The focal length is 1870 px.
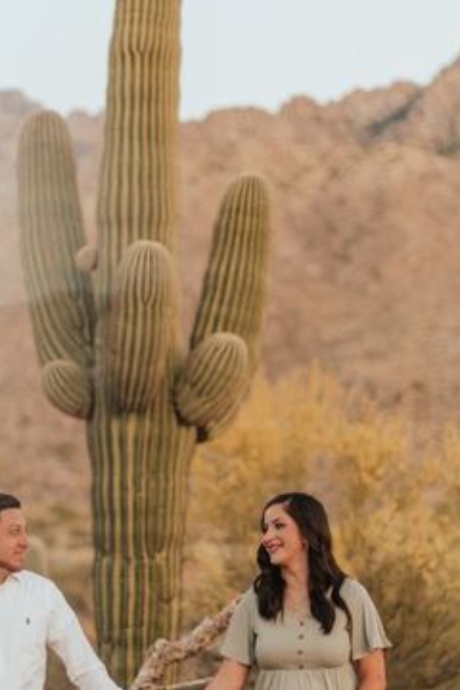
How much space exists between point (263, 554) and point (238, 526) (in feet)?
40.4

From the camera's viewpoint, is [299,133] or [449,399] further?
[299,133]

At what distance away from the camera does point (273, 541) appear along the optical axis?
5826 mm

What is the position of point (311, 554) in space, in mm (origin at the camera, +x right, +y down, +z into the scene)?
(256, 660, 5873)

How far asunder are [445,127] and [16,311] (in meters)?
19.2

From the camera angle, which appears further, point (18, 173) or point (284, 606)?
point (18, 173)

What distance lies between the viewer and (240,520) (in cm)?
1815

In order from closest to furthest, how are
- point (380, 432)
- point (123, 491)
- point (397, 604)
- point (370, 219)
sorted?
point (123, 491)
point (397, 604)
point (380, 432)
point (370, 219)

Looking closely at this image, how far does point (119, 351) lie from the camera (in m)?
12.2

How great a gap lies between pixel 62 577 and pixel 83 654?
69.9 ft

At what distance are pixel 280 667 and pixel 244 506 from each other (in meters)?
12.4

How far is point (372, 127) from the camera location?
7216 cm

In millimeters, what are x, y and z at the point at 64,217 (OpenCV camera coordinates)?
(-1221, -939, 13748)

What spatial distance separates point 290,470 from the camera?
60.6 ft

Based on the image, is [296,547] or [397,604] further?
[397,604]

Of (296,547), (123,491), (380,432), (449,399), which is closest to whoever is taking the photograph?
(296,547)

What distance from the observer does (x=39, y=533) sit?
4280 cm

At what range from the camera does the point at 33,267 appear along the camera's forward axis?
1360 centimetres

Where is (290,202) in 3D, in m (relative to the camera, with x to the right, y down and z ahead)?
(2.12, -5.02, 66.03)

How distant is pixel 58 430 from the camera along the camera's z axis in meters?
54.0

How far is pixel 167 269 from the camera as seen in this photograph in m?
12.1

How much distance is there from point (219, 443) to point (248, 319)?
5473mm

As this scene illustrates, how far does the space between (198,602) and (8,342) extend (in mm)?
40535
